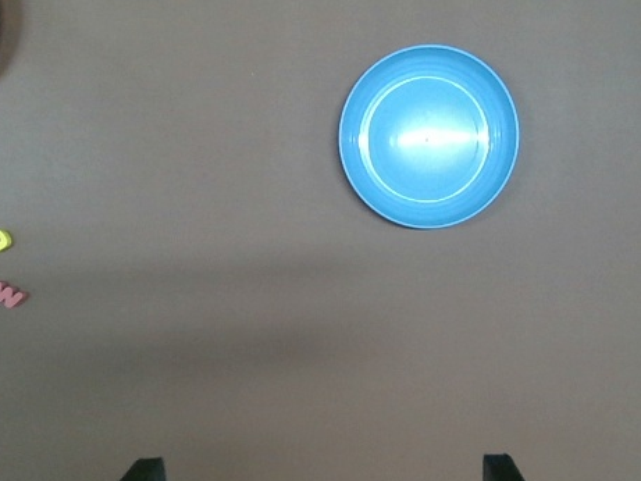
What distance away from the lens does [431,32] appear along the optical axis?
0.591 meters

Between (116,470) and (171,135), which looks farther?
(116,470)

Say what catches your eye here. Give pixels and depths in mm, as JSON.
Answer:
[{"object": "blue plate", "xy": [428, 136], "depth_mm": 597}]

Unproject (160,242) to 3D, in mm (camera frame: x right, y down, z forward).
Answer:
(-185, 3, 643)

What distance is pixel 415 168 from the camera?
0.603 meters

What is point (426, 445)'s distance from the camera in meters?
0.638

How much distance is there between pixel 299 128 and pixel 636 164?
0.381 m

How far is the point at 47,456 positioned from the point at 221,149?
444 mm

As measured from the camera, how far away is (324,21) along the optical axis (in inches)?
23.65

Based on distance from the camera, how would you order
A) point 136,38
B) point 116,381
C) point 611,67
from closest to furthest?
point 611,67 < point 136,38 < point 116,381

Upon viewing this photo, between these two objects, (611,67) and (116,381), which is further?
(116,381)

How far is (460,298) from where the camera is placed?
0.616 m

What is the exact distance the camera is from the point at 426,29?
1.940ft

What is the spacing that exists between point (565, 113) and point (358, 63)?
0.776 ft

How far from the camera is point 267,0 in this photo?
0.604 metres

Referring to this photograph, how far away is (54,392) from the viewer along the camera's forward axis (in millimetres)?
675

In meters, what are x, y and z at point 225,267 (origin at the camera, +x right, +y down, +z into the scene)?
(-0.109, 0.032, 0.639)

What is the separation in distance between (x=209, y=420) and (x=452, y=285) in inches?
13.32
